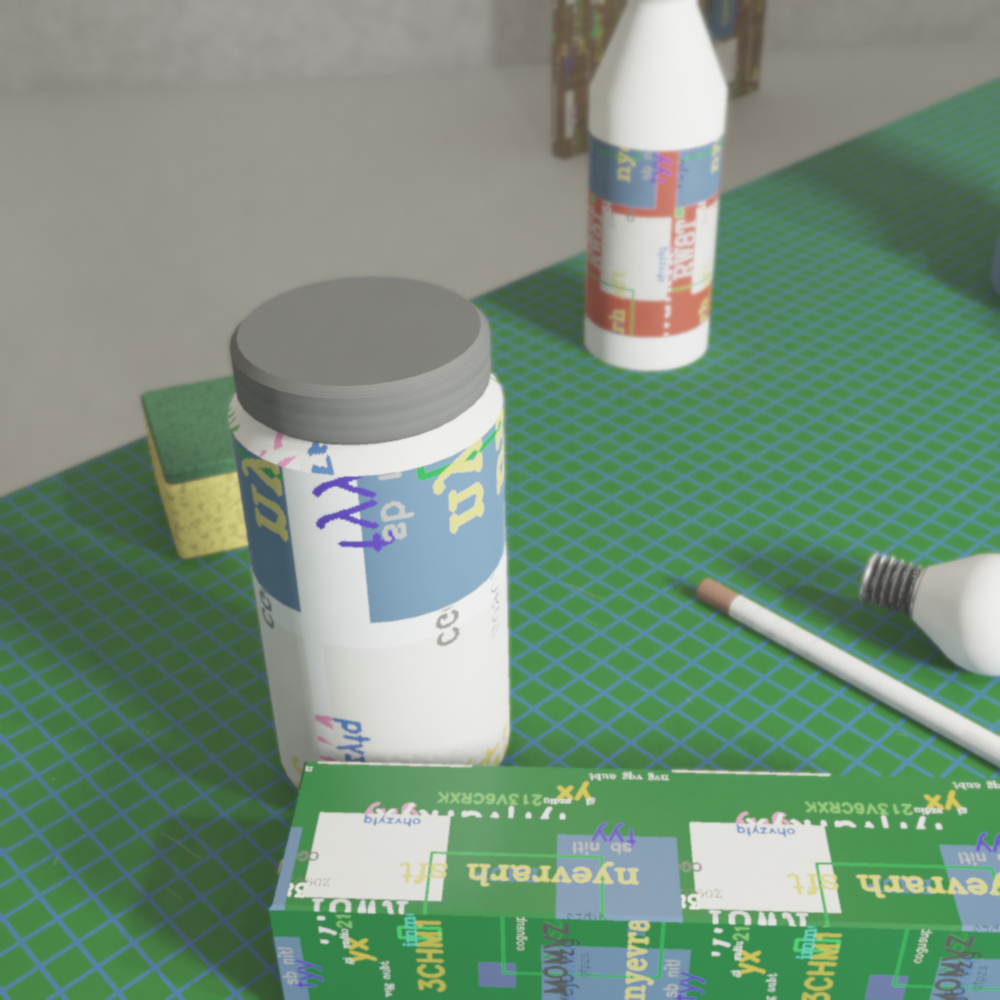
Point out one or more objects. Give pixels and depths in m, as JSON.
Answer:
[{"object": "jar", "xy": [375, 521], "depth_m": 0.299}]

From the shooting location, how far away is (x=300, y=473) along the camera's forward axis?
11.56 inches

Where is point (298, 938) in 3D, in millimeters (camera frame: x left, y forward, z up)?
(45, 294, -98)

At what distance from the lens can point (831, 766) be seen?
1.226ft

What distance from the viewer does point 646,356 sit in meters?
0.566

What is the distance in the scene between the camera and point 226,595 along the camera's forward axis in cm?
44.4

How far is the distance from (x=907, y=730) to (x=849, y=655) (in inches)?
1.15

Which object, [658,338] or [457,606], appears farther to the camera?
[658,338]

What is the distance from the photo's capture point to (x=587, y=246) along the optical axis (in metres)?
0.564

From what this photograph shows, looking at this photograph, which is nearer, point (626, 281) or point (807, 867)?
point (807, 867)

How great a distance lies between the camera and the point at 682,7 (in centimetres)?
50.1

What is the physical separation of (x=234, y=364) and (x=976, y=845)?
0.657 feet

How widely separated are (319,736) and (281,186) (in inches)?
104.93

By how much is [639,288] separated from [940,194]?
273mm

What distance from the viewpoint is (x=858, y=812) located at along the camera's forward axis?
308 mm

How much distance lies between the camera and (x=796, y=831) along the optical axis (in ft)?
0.995

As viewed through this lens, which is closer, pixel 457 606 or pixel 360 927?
pixel 360 927

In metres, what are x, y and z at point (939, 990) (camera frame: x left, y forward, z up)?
(-0.097, 0.292, -0.109)
